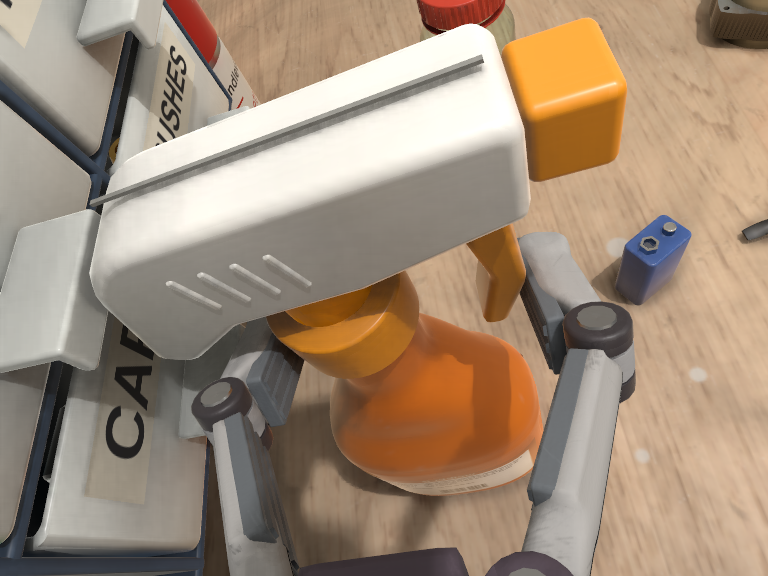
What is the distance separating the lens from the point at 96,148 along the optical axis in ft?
0.425

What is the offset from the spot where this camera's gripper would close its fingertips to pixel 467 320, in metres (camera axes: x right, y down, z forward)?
(0.043, 0.012, 0.170)

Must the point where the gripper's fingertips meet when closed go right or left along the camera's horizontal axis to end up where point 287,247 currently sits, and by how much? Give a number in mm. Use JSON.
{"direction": "left", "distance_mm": 21}

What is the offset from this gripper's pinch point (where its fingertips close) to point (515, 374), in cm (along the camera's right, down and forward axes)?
(4.1, 2.4, 5.2)

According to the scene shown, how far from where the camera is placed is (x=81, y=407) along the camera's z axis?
0.351 ft

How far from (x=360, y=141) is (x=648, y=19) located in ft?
1.273

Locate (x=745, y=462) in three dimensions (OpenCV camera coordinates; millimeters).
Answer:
(163, 79, 233)

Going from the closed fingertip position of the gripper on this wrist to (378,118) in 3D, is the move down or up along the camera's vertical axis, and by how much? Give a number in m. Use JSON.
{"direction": "up", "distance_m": 0.030}

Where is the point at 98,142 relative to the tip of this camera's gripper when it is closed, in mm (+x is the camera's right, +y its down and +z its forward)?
(-77, -43, 1)

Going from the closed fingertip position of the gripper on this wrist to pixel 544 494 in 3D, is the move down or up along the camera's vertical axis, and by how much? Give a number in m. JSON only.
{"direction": "down", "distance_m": 0.022}

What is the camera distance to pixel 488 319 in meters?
0.126

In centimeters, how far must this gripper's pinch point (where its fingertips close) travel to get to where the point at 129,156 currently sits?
8.7

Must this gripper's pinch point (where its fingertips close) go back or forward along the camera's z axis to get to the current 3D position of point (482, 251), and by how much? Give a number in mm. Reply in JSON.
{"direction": "back", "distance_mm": 32}

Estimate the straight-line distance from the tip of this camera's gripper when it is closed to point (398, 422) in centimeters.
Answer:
4.4

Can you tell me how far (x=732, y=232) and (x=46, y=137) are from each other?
12.31 inches

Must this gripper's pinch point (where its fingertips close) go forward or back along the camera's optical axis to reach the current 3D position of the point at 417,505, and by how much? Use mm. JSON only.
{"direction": "forward", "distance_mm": 132}

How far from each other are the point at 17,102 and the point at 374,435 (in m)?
0.130

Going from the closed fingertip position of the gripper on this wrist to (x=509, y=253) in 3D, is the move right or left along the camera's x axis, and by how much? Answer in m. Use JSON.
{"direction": "right", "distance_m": 0.019}

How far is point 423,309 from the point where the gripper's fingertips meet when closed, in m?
0.182

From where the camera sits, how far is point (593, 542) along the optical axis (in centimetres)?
6.9
